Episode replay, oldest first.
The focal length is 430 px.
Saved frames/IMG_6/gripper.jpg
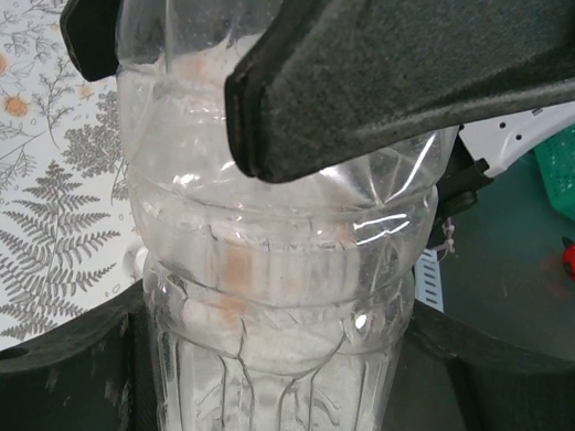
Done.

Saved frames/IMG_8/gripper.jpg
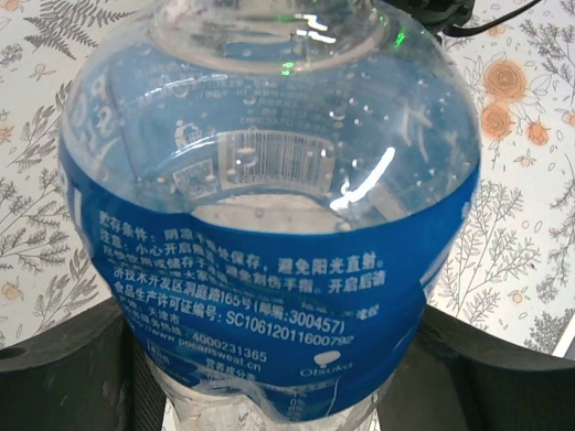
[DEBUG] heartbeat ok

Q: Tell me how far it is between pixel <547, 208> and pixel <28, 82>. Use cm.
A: 45.7 cm.
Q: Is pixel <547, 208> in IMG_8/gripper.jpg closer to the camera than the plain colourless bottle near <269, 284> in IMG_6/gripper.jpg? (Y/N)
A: N.
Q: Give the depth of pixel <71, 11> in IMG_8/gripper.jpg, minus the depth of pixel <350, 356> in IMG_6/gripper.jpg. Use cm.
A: 27.9 cm.
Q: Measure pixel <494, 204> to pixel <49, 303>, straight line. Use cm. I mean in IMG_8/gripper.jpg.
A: 37.2 cm.
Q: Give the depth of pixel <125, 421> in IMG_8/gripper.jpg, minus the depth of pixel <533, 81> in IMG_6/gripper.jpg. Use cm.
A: 3.1 cm.
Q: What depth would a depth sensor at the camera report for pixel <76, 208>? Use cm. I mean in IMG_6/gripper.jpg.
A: 36.9 cm.
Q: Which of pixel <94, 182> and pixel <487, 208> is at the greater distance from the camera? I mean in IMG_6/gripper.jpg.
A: Pixel <487, 208>.
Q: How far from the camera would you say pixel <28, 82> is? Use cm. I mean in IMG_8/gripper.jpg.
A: 35.6 cm.
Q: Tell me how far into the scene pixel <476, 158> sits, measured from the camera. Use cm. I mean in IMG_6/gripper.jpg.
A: 43.4 cm.
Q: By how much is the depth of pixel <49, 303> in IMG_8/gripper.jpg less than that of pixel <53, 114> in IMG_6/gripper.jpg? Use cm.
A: 7.4 cm.
